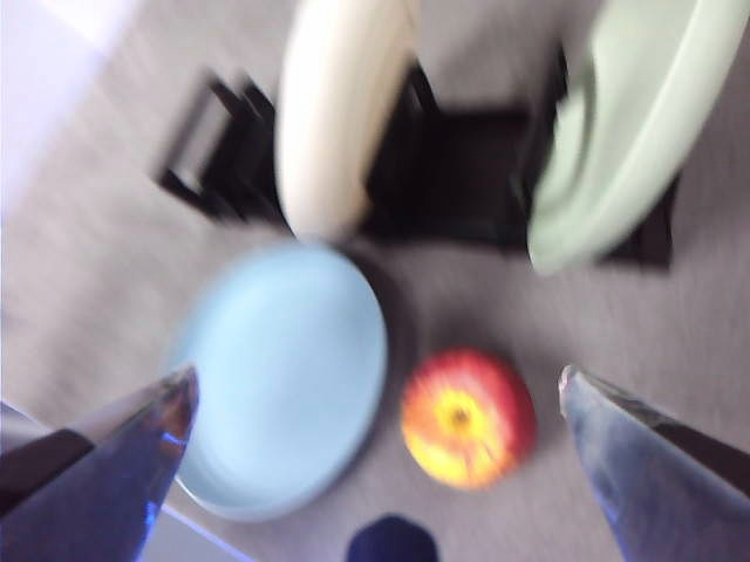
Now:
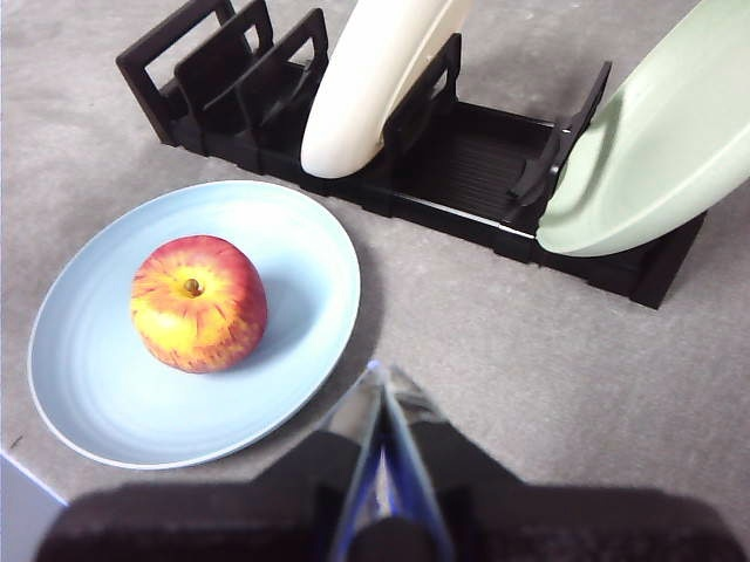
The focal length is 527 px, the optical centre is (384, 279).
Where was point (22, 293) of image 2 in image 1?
[152, 384]
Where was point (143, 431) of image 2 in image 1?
[258, 482]
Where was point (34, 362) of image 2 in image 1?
hidden
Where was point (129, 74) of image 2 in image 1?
[166, 187]
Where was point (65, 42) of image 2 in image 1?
[122, 148]
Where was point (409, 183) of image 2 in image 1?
[415, 204]
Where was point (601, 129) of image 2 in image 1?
[579, 94]
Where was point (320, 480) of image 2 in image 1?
on the gripper
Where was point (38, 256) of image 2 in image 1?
[154, 351]
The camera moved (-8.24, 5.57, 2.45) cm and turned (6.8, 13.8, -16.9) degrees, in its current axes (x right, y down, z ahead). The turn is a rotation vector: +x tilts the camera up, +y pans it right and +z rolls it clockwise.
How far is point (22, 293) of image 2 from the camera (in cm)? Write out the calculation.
Same point in image 1: (152, 384)
Lens distortion: small
Without the rotation = (152, 384) rotated by (-6.8, -13.8, 16.9) degrees = (-65, 365)
Disparity in x = -65 - 22 = -87 px
Pixels from centre = -65 - 384 = -449 px
Depth = (focal length · move right - pixels from centre · move ahead) / disparity = (527 · (-8.24) - (-449) · 2.45) / (-87) = (-4342.48 - (-1100.05)) / (-87) = -3242.43 / (-87) = 37.3 cm
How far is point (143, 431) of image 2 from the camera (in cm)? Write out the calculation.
Same point in image 1: (258, 482)
Lens distortion: small
Without the rotation = (258, 482) rotated by (-6.8, -13.8, 16.9) degrees = (27, 510)
Disparity in x = 27 - 143 = -116 px
Pixels from centre = 27 - 384 = -357 px
Depth = (focal length · move right - pixels from centre · move ahead) / disparity = (527 · (-8.24) - (-357) · 2.45) / (-116) = (-4342.48 - (-874.65)) / (-116) = -3467.83 / (-116) = 29.9 cm
